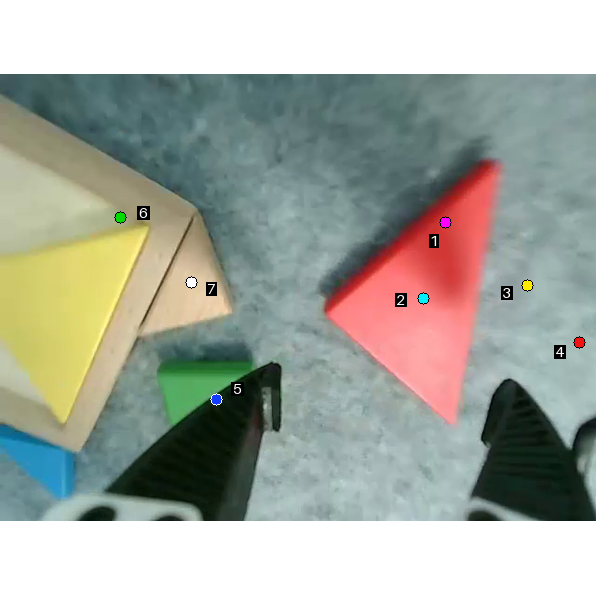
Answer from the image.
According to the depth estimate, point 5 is 10.1 cm from the camera.
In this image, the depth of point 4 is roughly 14.9 cm.
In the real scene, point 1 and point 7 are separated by 8.1 cm, point to point.
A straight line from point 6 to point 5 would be 6.9 cm long.
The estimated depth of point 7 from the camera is 13.6 cm.
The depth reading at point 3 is 14.0 cm.
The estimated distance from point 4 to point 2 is 6.2 cm.
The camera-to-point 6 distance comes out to 13.2 cm.
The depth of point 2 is 13.5 cm.
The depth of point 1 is 12.3 cm.
